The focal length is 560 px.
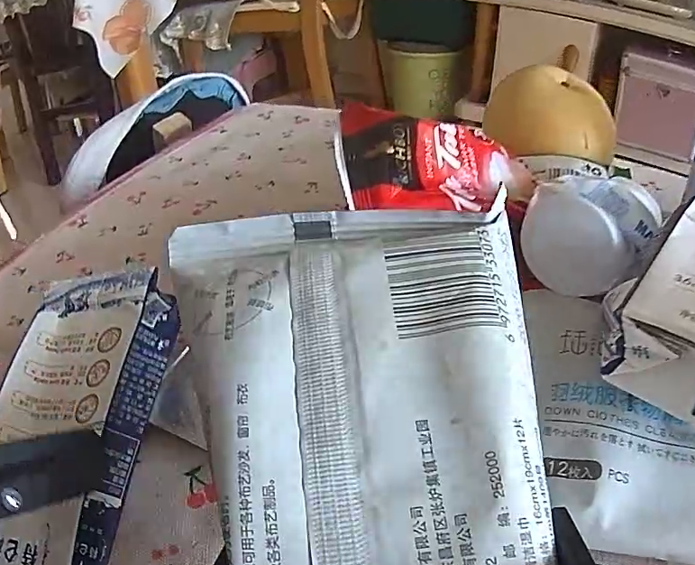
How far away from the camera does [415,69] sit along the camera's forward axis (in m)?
1.463

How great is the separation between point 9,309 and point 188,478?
17.7 centimetres

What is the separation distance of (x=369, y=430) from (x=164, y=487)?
110 millimetres

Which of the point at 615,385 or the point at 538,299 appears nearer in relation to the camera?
the point at 615,385

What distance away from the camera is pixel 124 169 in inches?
19.51

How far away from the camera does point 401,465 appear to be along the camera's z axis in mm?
98

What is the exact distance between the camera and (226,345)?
113 millimetres

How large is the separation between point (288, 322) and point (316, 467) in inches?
1.20

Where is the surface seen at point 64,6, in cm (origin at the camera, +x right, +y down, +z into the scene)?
(-74.8, -74.9, 119.3)

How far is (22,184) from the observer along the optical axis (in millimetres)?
1703

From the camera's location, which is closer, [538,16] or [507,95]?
[507,95]

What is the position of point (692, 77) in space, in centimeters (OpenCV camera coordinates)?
(74.7, -50.3, 102.1)

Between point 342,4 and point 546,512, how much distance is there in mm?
1539

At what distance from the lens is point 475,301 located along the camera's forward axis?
0.366ft

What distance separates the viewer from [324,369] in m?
0.109

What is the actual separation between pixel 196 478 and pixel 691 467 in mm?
162

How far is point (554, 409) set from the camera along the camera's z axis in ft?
0.518

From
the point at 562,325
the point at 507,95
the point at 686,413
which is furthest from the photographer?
the point at 507,95

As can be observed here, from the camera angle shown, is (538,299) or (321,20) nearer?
(538,299)

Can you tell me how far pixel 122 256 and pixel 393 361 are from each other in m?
0.240

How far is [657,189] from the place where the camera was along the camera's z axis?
324mm

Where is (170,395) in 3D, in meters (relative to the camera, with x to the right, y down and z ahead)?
(-0.070, 0.042, 0.208)

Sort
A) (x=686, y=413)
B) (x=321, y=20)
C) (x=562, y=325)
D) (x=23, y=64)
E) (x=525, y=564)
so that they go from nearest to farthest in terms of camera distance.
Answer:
(x=525, y=564), (x=686, y=413), (x=562, y=325), (x=321, y=20), (x=23, y=64)
